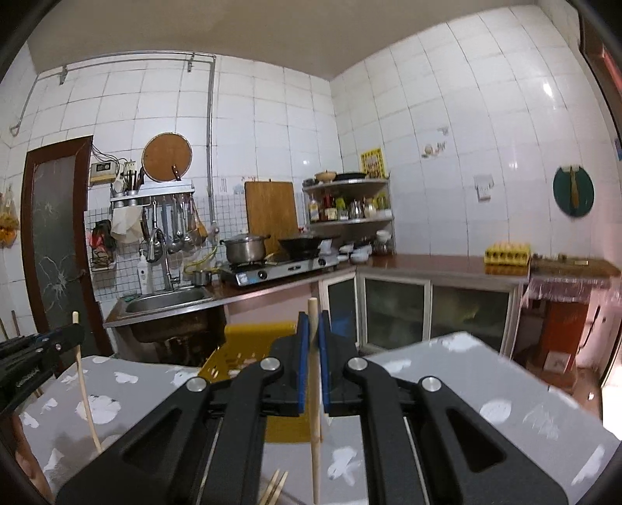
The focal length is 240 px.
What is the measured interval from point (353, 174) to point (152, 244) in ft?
5.124

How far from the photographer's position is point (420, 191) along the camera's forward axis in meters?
1.704

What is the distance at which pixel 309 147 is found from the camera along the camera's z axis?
2069mm

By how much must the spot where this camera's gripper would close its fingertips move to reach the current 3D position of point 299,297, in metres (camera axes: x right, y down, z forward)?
(-0.072, 0.217, 1.273)

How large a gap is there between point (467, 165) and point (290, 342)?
1804 millimetres

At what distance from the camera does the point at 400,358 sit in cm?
44.4

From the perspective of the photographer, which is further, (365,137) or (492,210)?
(365,137)

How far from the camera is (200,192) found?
1.503m

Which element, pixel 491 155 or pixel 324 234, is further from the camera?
pixel 324 234

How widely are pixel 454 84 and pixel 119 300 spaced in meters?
2.751

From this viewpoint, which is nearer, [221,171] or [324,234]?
[221,171]

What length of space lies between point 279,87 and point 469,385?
244.7 centimetres

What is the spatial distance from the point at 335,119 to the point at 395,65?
0.910 m

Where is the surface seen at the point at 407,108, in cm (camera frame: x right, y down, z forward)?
(79.9, -122.1, 160.4)

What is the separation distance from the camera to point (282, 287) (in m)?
1.260

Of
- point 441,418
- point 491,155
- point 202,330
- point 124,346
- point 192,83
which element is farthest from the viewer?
point 192,83

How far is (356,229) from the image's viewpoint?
2.154m

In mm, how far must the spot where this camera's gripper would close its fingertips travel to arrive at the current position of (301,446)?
263

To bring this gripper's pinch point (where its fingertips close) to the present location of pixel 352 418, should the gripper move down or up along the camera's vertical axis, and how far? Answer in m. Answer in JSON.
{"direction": "down", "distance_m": 0.215}

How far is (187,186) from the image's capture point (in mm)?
1395

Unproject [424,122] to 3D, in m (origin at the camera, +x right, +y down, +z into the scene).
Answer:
(0.887, -1.045, 1.530)

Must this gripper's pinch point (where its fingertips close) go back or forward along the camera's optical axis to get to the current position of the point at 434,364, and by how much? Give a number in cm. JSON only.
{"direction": "forward", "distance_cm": 27.0}

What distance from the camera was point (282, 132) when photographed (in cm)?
188.8

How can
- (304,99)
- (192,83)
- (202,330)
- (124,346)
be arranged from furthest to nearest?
1. (304,99)
2. (192,83)
3. (202,330)
4. (124,346)

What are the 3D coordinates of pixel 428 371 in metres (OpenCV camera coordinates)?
(0.225, 0.224, 0.381)

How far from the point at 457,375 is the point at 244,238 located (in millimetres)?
1226

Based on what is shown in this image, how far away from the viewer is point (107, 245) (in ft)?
3.424
